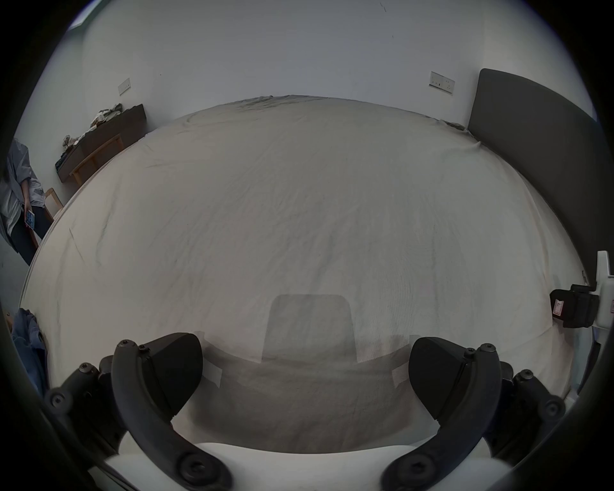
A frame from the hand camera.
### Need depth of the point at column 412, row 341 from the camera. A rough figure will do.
About 8 cm from the camera.

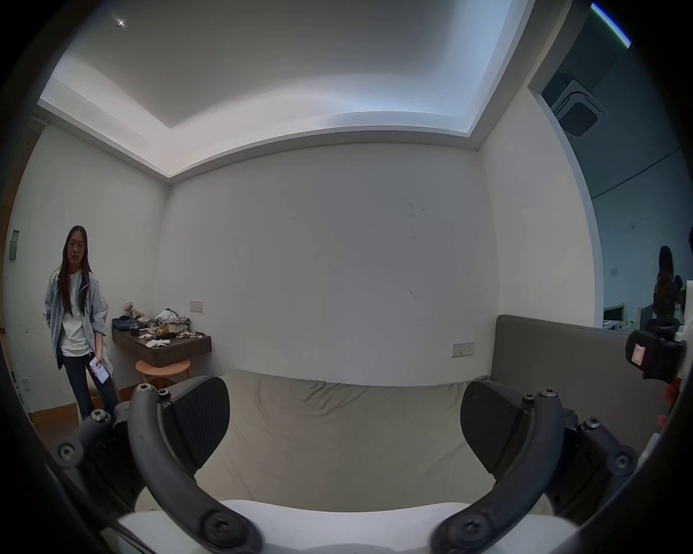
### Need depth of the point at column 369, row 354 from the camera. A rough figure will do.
About 132 cm from the camera.

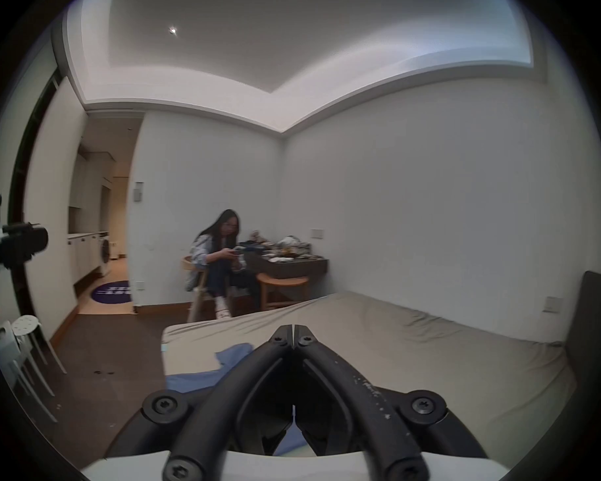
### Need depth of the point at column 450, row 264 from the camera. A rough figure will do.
About 98 cm from the camera.

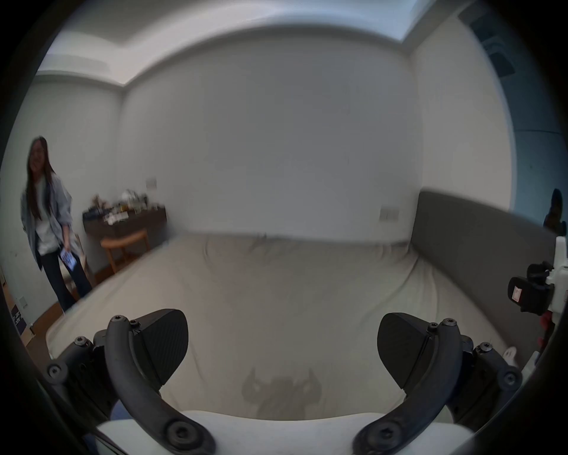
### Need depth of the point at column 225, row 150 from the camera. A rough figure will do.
About 117 cm from the camera.

